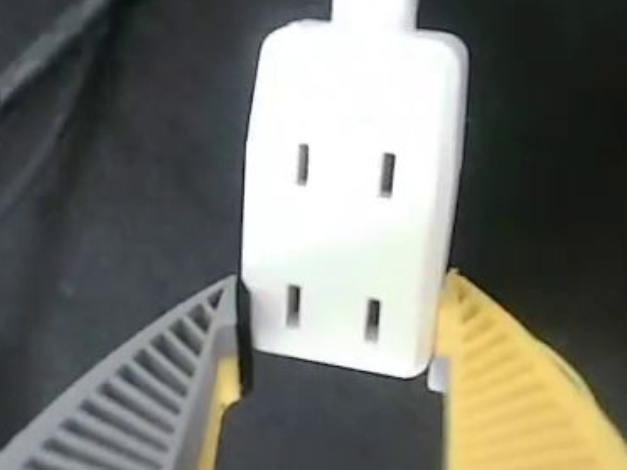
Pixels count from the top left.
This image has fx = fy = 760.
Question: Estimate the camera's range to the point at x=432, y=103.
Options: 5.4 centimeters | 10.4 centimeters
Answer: 10.4 centimeters

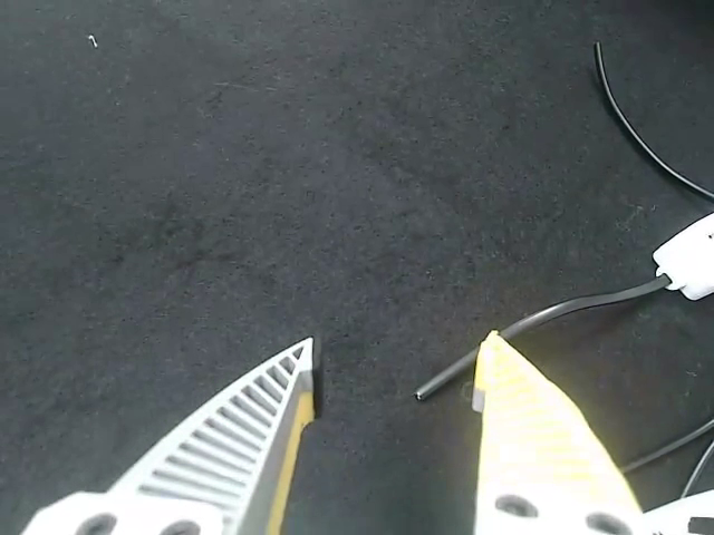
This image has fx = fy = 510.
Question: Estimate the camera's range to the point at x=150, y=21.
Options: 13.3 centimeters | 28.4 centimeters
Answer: 28.4 centimeters

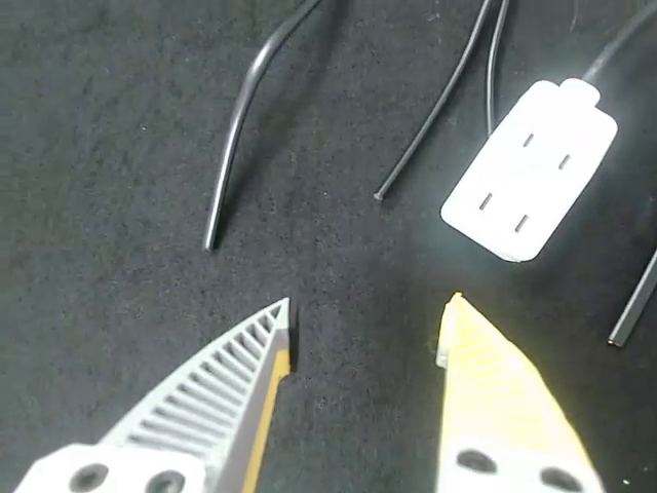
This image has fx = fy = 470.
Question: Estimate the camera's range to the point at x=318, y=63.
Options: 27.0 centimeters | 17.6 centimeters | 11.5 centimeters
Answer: 17.6 centimeters

